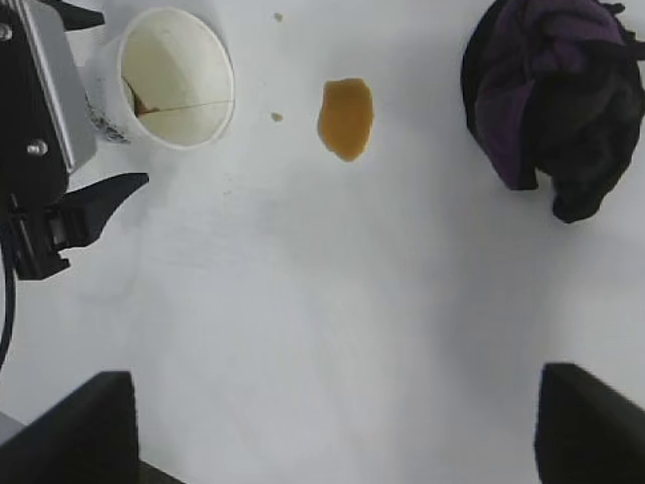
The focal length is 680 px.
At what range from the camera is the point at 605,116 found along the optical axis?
28.0cm

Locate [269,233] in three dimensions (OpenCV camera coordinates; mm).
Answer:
(-34, -6, 435)

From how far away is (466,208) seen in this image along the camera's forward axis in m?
0.357

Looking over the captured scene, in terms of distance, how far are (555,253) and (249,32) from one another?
0.809 feet

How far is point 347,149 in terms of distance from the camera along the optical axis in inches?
15.73

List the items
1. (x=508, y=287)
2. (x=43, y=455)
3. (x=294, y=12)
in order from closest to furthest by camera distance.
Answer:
(x=43, y=455) → (x=508, y=287) → (x=294, y=12)

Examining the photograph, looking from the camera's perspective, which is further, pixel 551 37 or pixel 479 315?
pixel 479 315

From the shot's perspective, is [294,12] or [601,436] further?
[294,12]

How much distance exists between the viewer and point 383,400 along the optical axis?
38.3 centimetres

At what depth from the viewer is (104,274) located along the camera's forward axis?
530 millimetres

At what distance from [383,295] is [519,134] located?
13.0 cm

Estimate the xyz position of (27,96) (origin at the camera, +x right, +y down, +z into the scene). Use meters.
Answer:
(-0.113, -0.056, 0.263)

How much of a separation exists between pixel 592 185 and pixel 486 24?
0.089m

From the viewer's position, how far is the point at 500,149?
1.010ft

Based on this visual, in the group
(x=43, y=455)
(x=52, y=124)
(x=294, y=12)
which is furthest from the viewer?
(x=294, y=12)

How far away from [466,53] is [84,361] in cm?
38.0

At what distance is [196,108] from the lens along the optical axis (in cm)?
47.3

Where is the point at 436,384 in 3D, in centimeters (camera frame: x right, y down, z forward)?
(6.1, 7.7, 36.4)

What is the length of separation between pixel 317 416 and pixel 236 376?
0.224 feet

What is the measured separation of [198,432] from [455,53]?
0.971 ft

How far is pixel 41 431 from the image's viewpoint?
96 mm

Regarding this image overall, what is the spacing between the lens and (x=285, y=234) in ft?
1.405

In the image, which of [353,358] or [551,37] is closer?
[551,37]
